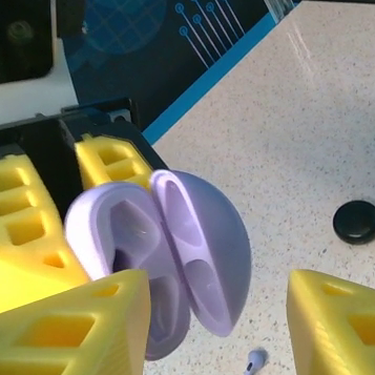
From the jaws, how far left or right is the black round case at x=357, y=222?
A: 14.5 centimeters left B: 14.5 centimeters right
=> B: 14.5 centimeters right
What forward distance along the gripper's pointing direction separates the fingertips from the black round case at x=357, y=222?
A: 26.7 centimeters B: 47.1 centimeters
=> A: 26.7 centimeters
